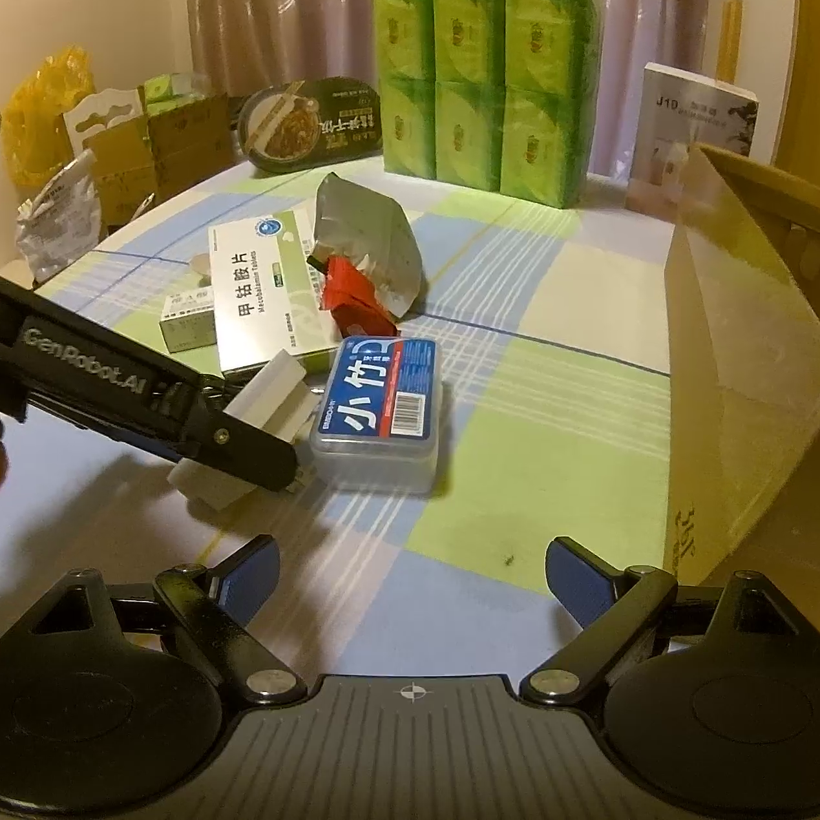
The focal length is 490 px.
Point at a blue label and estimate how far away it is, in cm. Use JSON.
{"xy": [382, 386], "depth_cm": 22.3}
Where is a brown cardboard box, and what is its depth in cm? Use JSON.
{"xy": [799, 474], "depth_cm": 9.2}
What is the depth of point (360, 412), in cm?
21.2
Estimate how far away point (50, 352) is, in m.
0.09
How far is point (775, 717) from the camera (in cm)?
4.0
